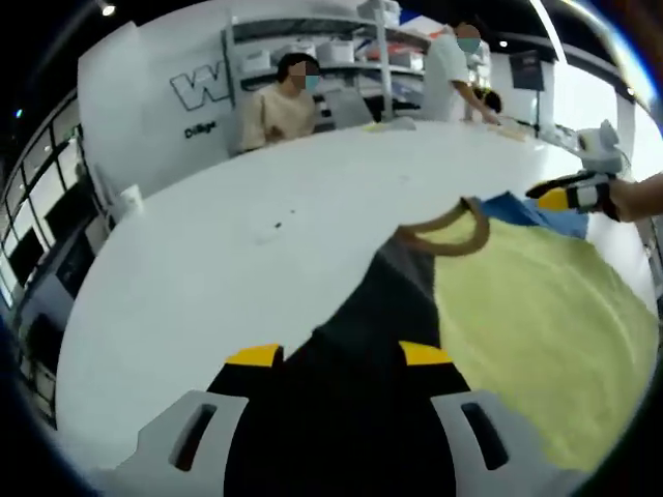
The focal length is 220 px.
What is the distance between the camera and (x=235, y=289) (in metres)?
0.218

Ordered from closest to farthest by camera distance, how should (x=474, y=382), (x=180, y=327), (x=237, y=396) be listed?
(x=237, y=396) < (x=474, y=382) < (x=180, y=327)

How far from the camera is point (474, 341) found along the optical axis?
13.6 cm

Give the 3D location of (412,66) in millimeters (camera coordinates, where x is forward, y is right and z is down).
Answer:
(1090, 537, -1296)

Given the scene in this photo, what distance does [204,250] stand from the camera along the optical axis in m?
0.282

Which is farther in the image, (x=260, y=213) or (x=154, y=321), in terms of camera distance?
(x=260, y=213)

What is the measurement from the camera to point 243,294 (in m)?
0.212

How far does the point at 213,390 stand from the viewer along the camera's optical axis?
2.38 inches

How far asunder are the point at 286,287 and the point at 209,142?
126.7cm

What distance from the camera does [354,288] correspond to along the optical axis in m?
0.210

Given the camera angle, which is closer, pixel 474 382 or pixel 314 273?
pixel 474 382

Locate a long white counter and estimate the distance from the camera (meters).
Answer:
(238,259), 0.260 meters

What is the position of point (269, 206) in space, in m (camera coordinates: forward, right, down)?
(0.380, -0.121, -0.078)

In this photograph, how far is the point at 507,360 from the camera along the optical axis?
0.117 meters

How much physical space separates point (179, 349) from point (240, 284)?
0.328 ft

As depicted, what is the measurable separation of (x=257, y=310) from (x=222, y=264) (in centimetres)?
9.8

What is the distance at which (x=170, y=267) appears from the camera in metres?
0.255

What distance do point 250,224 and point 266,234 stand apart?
5.4cm
